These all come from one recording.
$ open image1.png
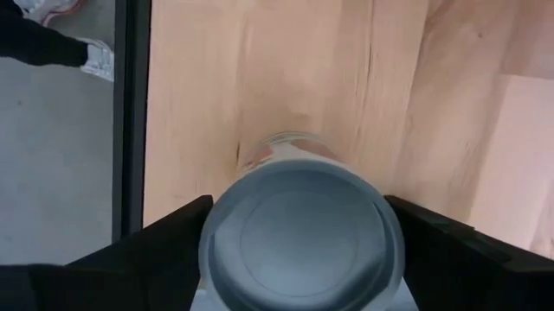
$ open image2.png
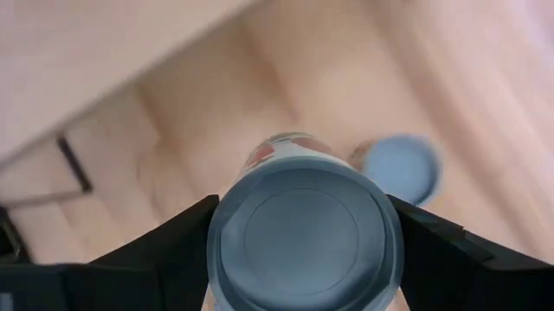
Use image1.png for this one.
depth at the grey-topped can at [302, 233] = 8.7 cm
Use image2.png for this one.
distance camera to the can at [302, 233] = 8.3 cm
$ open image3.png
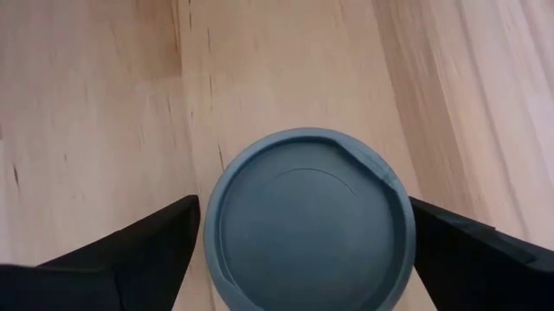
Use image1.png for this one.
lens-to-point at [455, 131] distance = 15.4 cm
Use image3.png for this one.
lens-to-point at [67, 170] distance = 13.8 cm
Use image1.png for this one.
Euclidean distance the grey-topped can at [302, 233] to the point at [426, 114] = 11.0 cm
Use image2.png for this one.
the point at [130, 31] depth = 15.0 cm
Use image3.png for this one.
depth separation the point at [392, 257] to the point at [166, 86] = 6.4 cm
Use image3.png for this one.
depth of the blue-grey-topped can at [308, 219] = 8.3 cm
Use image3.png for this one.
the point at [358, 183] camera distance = 8.5 cm
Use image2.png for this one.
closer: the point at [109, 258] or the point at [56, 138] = The point at [109, 258]
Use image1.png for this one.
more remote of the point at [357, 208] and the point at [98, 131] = The point at [98, 131]
